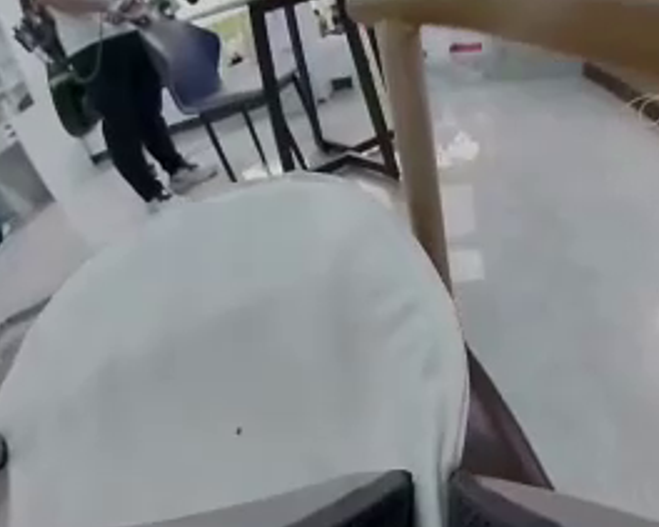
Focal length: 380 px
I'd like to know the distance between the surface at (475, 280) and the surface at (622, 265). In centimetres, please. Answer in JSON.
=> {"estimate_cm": 44.0}
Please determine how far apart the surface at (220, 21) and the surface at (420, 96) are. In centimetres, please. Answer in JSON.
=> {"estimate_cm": 369.7}
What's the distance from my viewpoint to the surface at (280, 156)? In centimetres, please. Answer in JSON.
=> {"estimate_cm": 165.4}
